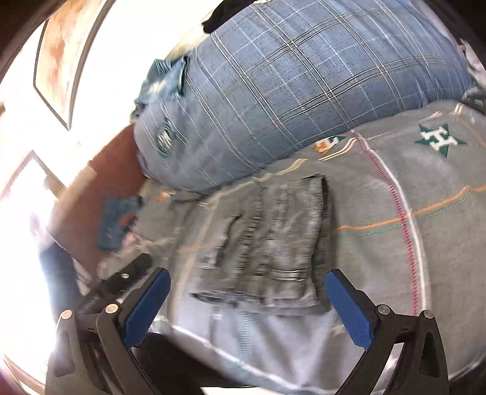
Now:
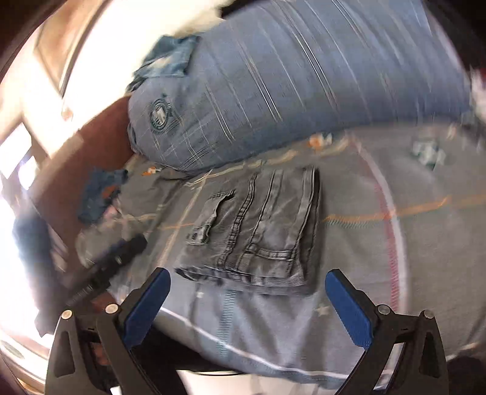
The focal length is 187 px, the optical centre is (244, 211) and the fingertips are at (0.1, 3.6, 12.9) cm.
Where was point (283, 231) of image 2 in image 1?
[293, 250]
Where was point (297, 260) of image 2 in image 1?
[309, 279]
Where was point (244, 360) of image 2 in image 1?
[262, 379]
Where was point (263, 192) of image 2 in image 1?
[271, 209]
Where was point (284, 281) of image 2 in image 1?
[296, 302]
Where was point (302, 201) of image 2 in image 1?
[311, 214]
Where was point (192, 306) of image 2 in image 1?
[212, 328]
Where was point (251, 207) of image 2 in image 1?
[260, 226]
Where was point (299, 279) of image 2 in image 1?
[312, 299]
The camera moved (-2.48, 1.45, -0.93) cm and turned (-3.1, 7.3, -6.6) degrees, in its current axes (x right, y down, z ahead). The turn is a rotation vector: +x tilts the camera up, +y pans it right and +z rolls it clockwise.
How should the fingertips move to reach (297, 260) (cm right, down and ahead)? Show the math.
Match in image 1: (309, 279)
Lens distortion: too large to triangulate
Estimated depth ≈ 22.4 cm
Right of the camera ≈ 6.7 cm
Down from the camera ≈ 6.1 cm
Offset = (right, down, depth) − fingertips = (6.7, 6.1, 22.4) − (0.1, 3.6, 12.9) = (6.6, 2.5, 9.5) cm
Would closing now pinch that exact spot? no
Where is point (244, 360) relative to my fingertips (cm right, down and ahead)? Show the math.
Match in image 1: (262, 379)
Lens distortion: large, but it mostly cancels out here
With the camera's turn undone = (262, 379) rotated by (3.1, -7.3, 6.6) degrees = (220, 361)
Parallax in x = 220 − 244 = -24 px
Pixels from centre = 220 − 244 = -24 px
Depth = (focal length × move right − pixels from centre × move ahead) ÷ parallax = (187 × (-2.48) − (-24) × (-0.93)) ÷ (-24) = (-463.76 − 22.32) ÷ (-24) = -486.08 ÷ (-24) = 20.3 cm
Right of the camera ≈ -0.1 cm
Down from the camera ≈ 21.0 cm
Offset = (right, down, depth) − fingertips = (-0.1, 21.0, 20.3) − (0.1, 3.6, 12.9) = (-0.2, 17.4, 7.4) cm
Would closing now pinch that exact spot? no
